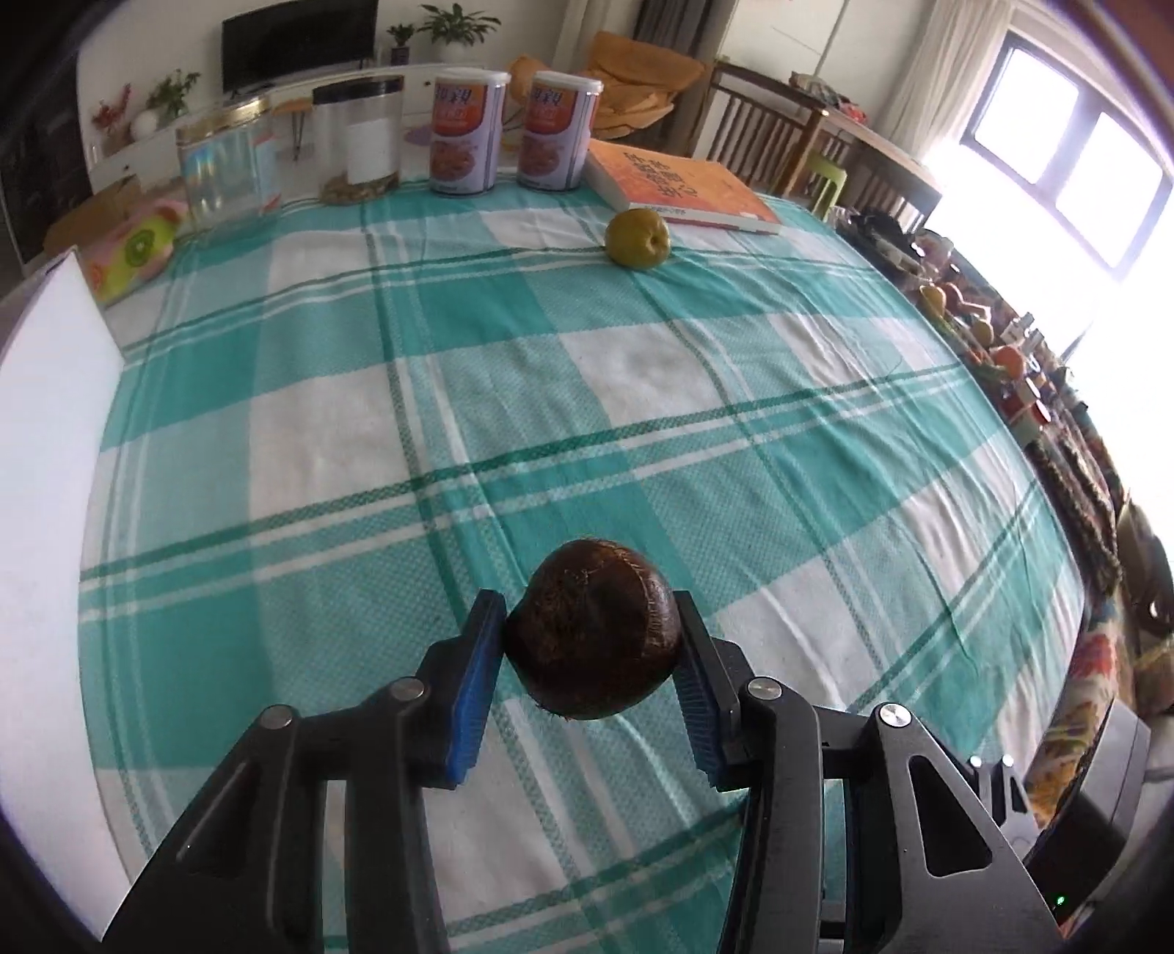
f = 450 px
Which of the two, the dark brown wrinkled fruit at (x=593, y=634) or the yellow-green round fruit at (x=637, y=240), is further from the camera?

yellow-green round fruit

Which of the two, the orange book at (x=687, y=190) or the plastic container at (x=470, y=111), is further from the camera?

orange book

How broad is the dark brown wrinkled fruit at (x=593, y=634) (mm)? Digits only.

45

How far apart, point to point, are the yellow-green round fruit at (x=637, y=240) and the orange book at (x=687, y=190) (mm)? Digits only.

172

